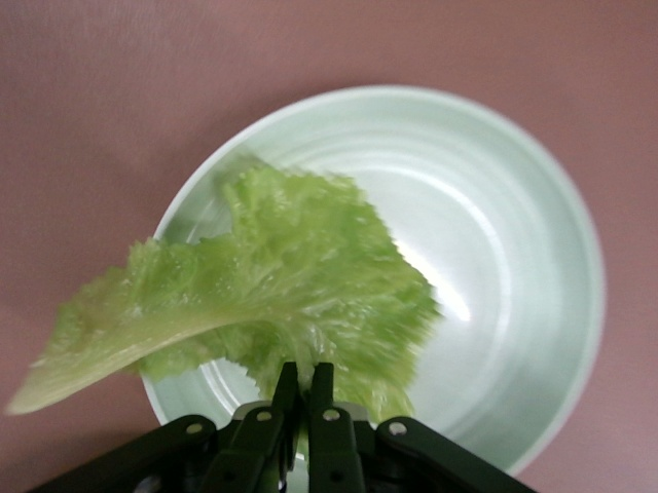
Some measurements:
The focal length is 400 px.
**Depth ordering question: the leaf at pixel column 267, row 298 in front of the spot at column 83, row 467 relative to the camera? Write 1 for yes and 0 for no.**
0

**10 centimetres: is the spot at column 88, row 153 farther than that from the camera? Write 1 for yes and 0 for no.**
1

